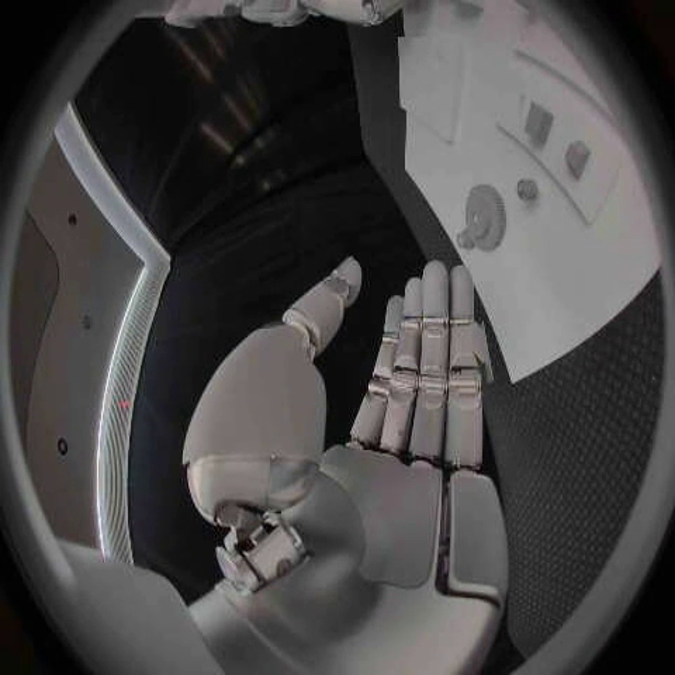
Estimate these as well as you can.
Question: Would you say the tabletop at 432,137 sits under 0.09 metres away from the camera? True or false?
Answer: false

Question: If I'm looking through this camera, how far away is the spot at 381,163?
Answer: About 39.8 centimetres from the camera.

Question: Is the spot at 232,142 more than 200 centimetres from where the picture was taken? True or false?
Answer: false

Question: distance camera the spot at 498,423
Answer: About 23.8 centimetres.

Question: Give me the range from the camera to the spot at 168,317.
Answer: 121.9 centimetres or so.

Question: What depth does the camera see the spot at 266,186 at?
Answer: I'd say 125.8 centimetres.

